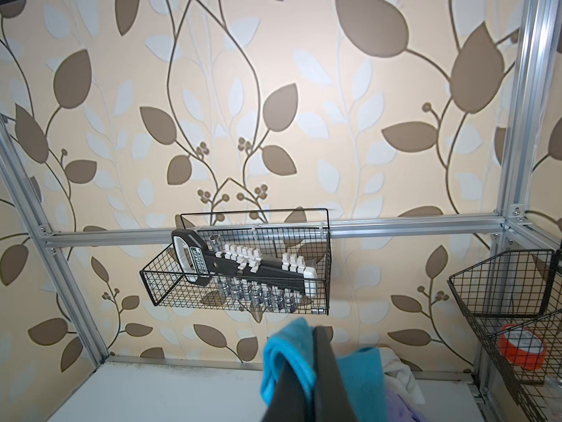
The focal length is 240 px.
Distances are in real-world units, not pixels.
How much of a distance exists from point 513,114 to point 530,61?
3.23 inches

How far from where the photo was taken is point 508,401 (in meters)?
0.501

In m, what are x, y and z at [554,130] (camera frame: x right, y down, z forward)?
(0.459, -0.127, 0.339)

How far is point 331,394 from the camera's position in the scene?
0.203ft

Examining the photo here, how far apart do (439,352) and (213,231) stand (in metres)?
0.668

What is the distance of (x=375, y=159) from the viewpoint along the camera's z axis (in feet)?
1.590

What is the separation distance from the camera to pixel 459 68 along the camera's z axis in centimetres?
39.6

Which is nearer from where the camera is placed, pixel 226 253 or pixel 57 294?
pixel 226 253

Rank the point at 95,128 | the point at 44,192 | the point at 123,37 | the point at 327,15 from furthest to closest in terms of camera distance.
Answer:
the point at 44,192 > the point at 95,128 > the point at 123,37 > the point at 327,15

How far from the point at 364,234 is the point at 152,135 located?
21.44 inches

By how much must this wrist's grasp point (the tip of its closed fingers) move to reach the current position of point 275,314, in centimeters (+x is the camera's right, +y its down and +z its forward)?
(-2.1, 22.8, 59.8)

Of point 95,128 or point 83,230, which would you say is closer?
point 95,128

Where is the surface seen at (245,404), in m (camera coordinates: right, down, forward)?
(-0.087, 0.475, 0.648)

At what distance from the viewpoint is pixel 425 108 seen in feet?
1.414

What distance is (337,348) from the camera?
0.678 meters

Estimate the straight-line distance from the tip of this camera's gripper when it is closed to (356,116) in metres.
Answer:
0.463

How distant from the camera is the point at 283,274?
0.432 meters

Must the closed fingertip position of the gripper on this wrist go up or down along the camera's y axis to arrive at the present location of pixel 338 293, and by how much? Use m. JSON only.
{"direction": "down", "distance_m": 0.156}

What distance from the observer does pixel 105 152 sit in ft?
2.135

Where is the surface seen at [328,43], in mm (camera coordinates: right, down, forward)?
(94, -302, 441)

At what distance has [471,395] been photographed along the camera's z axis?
20.75 inches

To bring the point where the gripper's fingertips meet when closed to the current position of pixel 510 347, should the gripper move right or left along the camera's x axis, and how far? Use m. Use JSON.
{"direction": "right", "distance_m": 0.311}

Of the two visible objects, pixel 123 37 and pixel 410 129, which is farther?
pixel 123 37

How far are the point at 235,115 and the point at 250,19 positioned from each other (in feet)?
0.564

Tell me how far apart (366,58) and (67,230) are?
35.83 inches

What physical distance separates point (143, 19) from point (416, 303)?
860 mm

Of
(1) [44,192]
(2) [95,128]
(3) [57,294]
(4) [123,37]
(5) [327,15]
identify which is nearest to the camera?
(5) [327,15]
